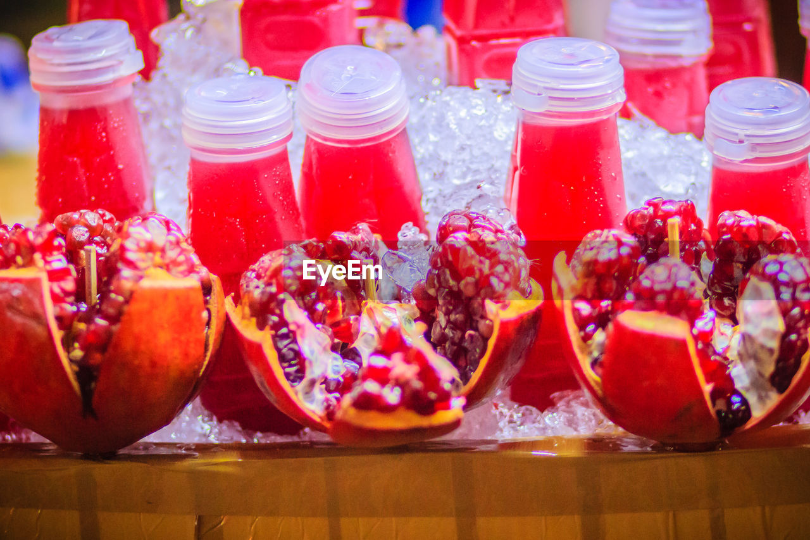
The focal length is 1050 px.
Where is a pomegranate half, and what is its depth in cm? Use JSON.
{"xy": [386, 343], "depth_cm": 34.3}
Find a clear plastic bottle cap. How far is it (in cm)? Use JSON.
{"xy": [83, 54], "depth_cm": 42.7}
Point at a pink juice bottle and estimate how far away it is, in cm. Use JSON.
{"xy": [564, 173], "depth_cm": 40.5}
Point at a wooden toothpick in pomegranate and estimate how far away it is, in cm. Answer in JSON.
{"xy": [91, 275], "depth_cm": 35.7}
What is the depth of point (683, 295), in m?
0.334
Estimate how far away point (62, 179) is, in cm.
43.6
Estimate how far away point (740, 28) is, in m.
0.544
